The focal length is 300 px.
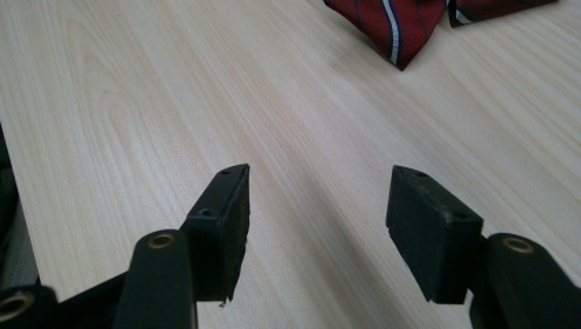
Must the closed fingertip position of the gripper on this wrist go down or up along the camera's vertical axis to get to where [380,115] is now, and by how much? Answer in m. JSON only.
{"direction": "up", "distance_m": 0.034}

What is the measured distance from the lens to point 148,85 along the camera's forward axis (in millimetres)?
193

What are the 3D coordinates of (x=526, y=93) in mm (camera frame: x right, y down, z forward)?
(130, -39, 162)

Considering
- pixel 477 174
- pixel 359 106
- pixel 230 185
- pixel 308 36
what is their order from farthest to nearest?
pixel 308 36 > pixel 359 106 > pixel 477 174 > pixel 230 185

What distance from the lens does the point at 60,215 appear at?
170 millimetres

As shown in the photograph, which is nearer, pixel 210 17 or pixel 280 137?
pixel 280 137

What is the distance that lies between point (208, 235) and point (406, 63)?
0.510 feet

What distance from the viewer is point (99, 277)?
155mm

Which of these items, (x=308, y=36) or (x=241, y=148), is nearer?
(x=241, y=148)

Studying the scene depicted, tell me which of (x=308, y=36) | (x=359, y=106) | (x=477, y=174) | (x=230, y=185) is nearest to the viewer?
(x=230, y=185)

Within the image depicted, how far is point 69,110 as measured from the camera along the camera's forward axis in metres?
0.195

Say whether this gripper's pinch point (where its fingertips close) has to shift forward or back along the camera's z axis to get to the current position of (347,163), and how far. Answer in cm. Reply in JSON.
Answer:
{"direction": "forward", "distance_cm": 4.9}

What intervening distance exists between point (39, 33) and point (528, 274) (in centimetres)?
31.2

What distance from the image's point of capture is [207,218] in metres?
0.069

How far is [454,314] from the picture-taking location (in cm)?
12.9

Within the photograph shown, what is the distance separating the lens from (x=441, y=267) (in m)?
0.070

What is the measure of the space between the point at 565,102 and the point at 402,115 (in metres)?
0.085

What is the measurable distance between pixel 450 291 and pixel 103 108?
211 millimetres

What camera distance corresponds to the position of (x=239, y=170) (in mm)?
96

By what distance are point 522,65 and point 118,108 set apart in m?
0.245

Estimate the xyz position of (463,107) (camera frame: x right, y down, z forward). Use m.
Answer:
(0.096, -0.031, 0.164)

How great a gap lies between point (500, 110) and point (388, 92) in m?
0.060

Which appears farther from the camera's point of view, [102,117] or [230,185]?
[102,117]

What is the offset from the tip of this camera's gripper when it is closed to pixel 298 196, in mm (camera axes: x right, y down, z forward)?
(-5, 11, 45)

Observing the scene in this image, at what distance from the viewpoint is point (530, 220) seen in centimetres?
14.1

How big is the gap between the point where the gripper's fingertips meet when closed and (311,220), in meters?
0.046

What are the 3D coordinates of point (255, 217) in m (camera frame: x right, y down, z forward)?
(-0.018, 0.028, 0.157)
